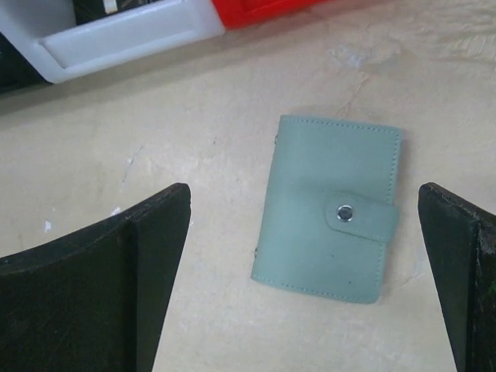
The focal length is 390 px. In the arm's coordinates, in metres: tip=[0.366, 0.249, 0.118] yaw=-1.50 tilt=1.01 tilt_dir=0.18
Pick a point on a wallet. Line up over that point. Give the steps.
Wallet: at (330, 223)
Going straight down, the gripper lands at: (330, 191)
Offset right in the picture ≈ 0.000 m
Offset up in the picture ≈ -0.020 m
Picture right, in the arm's axes = (cos(yaw), sin(yaw)) = (cos(-1.50), sin(-1.50)) = (0.071, -0.997)
Picture up, in the arm's axes = (-sin(yaw), cos(yaw)) = (0.997, 0.071)
Move = offset right × picture right + offset up × picture up = 0.000 × (0.071, -0.997) + (-0.020) × (0.997, 0.071) = (-0.020, -0.001) m
Goal = tip + move = (0.366, 0.249) + (-0.020, -0.001) = (0.346, 0.248) m
Length of the move = √((-0.020)² + (-0.001)²) = 0.02002 m
Already lined up (within 0.02 m)? 0.02002 ≥ 0.02, so no
